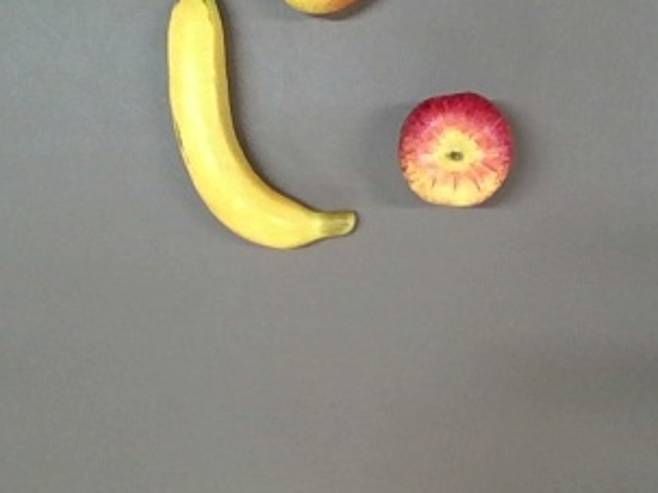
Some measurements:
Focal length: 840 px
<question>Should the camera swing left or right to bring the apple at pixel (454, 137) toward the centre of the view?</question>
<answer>Right</answer>
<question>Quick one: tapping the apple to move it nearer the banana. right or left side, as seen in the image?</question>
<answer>Right</answer>
